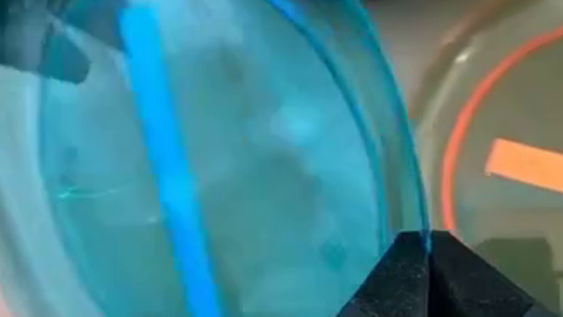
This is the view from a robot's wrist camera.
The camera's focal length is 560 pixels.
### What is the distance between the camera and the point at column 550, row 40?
~18.1 cm

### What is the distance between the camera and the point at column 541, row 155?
~17.8 cm

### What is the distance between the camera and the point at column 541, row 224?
~17.4 cm

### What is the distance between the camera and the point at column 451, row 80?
~18.5 cm

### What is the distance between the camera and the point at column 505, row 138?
~18.2 cm

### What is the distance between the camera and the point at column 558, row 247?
~17.1 cm

